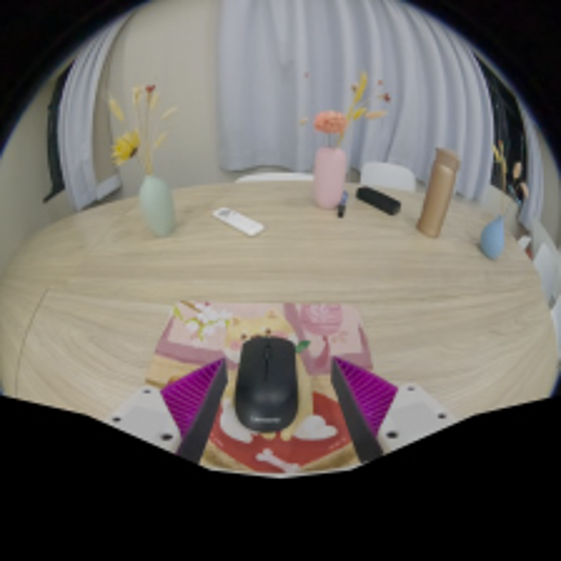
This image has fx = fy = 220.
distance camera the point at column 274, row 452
That's 15.5 centimetres.
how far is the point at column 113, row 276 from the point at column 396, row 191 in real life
Around 84.7 centimetres.
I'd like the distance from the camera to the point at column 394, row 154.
About 88.4 centimetres.
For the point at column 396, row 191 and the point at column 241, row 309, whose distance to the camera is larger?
The point at column 396, row 191 lies farther out.
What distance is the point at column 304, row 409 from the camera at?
It's 18.7 centimetres away.
